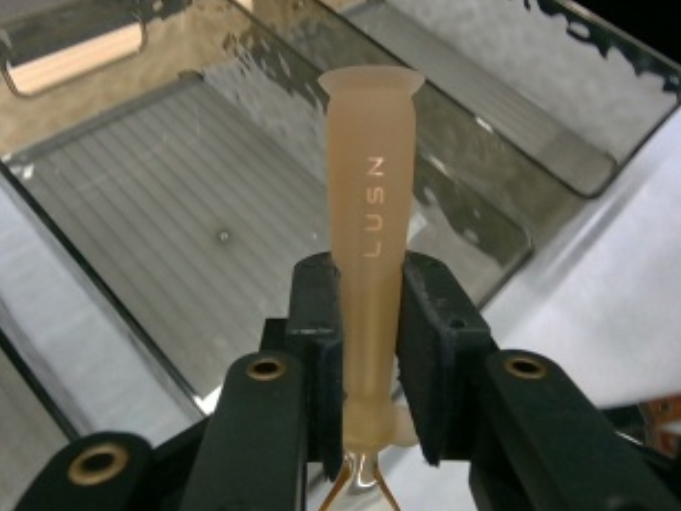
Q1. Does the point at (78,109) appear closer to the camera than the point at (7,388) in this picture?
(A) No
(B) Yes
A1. A

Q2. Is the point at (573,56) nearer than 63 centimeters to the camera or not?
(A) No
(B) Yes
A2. B

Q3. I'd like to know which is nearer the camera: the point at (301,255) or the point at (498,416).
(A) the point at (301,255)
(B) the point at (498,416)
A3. B

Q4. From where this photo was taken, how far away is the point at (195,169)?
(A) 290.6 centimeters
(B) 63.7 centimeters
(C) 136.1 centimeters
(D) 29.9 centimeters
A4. D

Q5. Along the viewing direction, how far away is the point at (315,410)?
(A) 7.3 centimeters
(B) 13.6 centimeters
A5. A

